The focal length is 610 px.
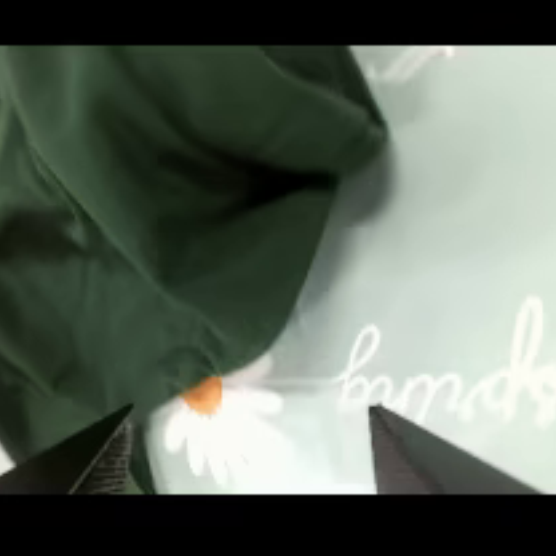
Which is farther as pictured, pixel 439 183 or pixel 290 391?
pixel 290 391

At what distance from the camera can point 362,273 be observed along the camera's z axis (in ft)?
0.812

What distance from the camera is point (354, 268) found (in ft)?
0.818

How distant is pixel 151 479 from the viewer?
14.84 inches

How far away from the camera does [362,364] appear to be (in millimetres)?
257

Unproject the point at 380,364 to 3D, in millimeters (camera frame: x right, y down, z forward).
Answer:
(42, 36, 251)

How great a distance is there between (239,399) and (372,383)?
0.084 metres

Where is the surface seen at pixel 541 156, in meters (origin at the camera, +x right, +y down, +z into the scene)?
(0.080, -0.037, 0.195)

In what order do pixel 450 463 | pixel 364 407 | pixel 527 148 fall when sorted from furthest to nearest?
pixel 364 407 > pixel 527 148 > pixel 450 463

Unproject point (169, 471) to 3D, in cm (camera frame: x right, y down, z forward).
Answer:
(-6.5, 11.7, 36.3)

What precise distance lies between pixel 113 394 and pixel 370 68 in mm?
235

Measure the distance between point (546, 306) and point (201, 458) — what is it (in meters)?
0.212

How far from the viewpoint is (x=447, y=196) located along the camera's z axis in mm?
217

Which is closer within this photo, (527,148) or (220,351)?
(527,148)

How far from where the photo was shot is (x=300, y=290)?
255 mm

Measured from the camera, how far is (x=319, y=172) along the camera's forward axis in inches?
9.27

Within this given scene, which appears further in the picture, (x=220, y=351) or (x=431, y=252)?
(x=220, y=351)

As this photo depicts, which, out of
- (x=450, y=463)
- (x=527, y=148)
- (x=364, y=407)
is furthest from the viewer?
(x=364, y=407)

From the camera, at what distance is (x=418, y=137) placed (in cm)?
22.0

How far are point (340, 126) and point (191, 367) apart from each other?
15.3 centimetres

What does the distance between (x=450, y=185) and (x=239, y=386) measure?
150mm

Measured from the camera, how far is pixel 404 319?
0.782 ft

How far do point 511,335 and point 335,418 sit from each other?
0.093 metres
